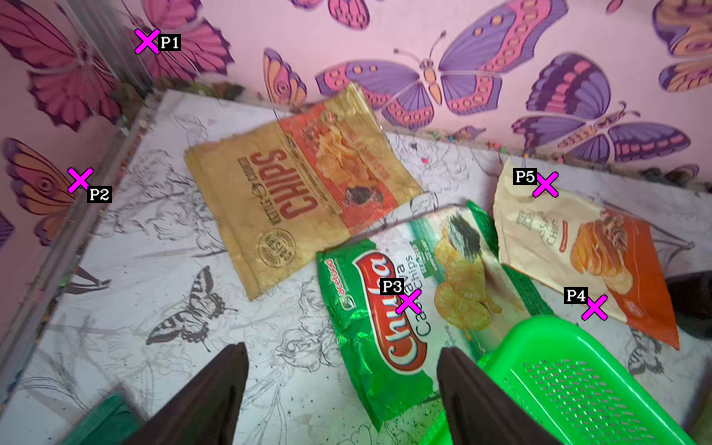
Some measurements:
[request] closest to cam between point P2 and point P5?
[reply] Point P2.
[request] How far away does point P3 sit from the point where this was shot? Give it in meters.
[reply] 0.320 m.
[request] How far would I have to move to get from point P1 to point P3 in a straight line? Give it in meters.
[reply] 0.489 m.
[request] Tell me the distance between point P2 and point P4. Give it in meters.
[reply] 0.736 m.
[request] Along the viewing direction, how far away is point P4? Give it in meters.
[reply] 0.339 m.
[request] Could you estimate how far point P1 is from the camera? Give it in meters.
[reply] 0.350 m.
